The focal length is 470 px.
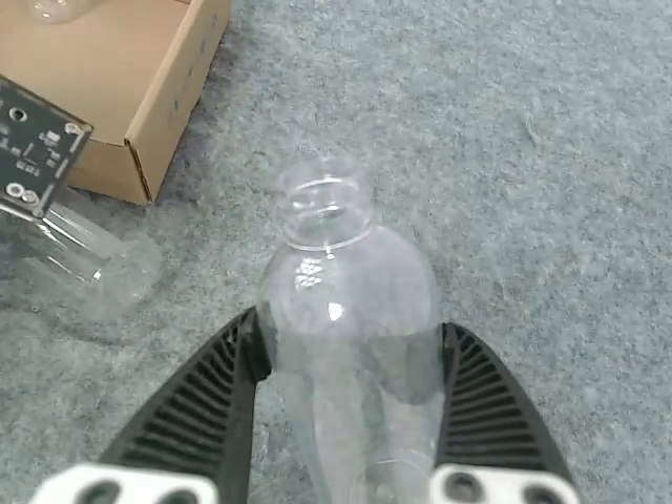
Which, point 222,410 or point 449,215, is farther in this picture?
point 449,215

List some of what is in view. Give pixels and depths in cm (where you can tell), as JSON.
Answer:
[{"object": "uncapped bottle", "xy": [341, 285]}, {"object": "grey table", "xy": [546, 138], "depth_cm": 33.9}]

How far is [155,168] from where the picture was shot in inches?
9.79

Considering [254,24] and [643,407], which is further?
[254,24]

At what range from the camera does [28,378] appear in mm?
207

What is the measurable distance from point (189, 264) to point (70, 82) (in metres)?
0.140

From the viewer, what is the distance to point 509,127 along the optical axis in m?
0.337

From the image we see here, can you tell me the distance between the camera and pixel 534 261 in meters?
0.288

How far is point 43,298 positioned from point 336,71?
0.226 meters

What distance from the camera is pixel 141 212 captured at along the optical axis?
0.832 ft

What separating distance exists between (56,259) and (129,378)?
7.2 cm

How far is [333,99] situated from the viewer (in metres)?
0.317

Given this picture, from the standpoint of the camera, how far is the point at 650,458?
0.247m

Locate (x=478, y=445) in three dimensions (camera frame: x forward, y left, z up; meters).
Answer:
(0.086, -0.024, -0.035)

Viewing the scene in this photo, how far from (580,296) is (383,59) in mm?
209

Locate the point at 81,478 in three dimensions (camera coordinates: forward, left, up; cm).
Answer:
(7.3, 4.1, -3.5)

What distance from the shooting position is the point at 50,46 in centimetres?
29.1
